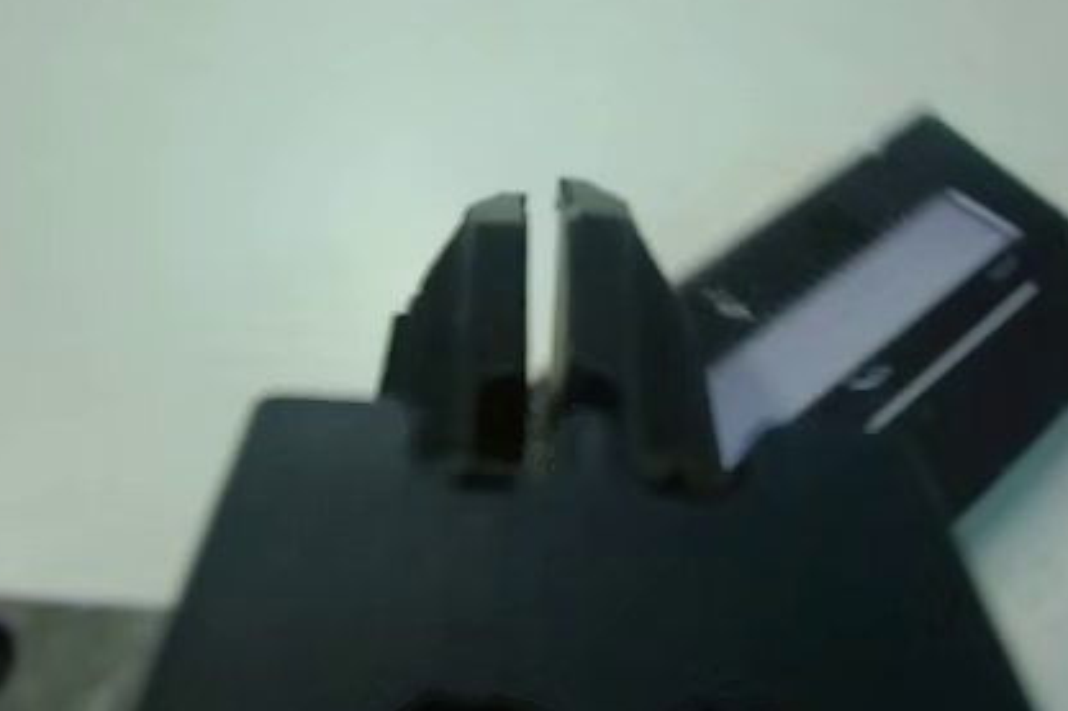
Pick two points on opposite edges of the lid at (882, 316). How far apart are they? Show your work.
Real span ≈ 5.8 cm
Edge pixels: (778, 212), (1021, 455)
Apparent span = √((1021 − 778)² + (455 − 212)²) = 344 px
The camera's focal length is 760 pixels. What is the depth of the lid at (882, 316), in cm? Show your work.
Depth = focal length × real span / apparent span = 760 × 5.8 / 344 = 12.8 cm
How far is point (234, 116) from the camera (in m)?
0.190
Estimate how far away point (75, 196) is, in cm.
17.6
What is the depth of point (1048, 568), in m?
0.131
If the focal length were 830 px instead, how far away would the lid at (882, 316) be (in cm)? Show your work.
Depth = focal length × real span / apparent span = 830 × 5.8 / 344 = 14.0 cm
